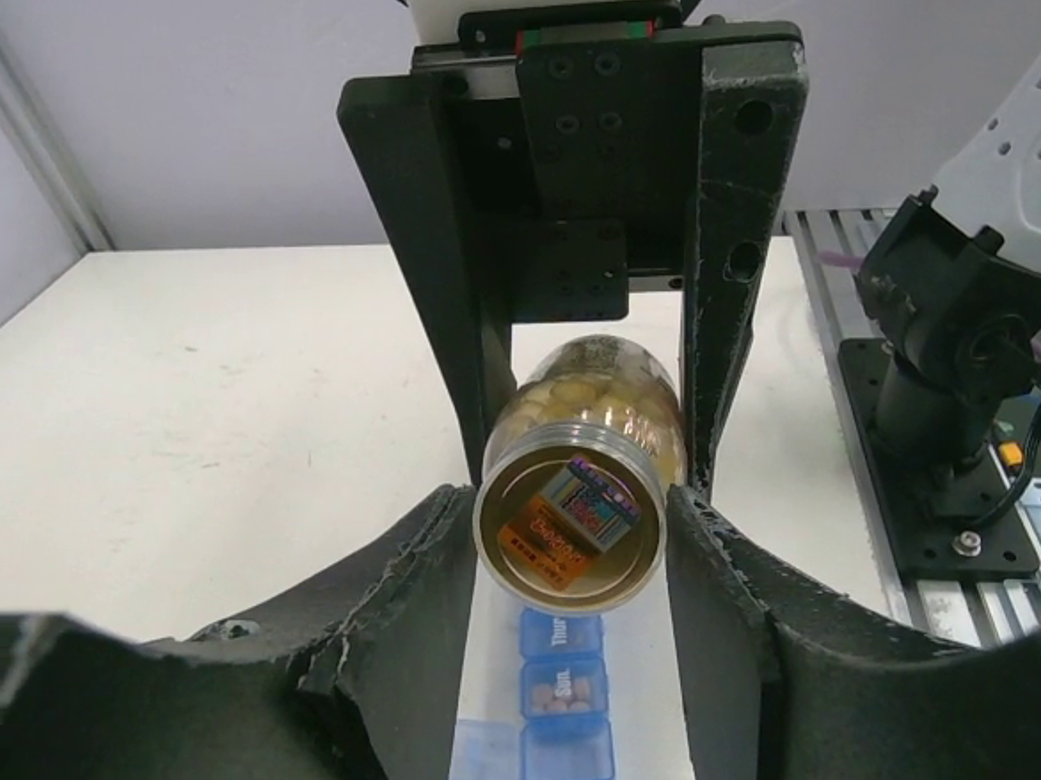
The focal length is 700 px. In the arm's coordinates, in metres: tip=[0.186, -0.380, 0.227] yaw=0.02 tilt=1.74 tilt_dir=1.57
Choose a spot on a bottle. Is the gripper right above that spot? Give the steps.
Bottle: at (587, 452)
Spot straight below the gripper: (569, 503)
Gap right in the picture ≈ 0.005 m
Gap up in the picture ≈ 0.000 m
Picture right, in the arm's axes = (cos(yaw), sin(yaw)) = (cos(0.02), sin(0.02)) = (1.000, 0.020)
Picture up, in the arm's axes = (-sin(yaw), cos(yaw)) = (-0.020, 1.000)
Move = gap right · picture right + gap up · picture up = 0.005 · (1.000, 0.020) + 0.000 · (-0.020, 1.000) = (0.005, 0.000) m
Goal = tip + move = (0.186, -0.380) + (0.005, 0.000) = (0.191, -0.380) m
Distance to move = √(0.005² + 0.000²) = 0.005 m
Lined up (within 0.02 m)? 0.005 < 0.02, so yes
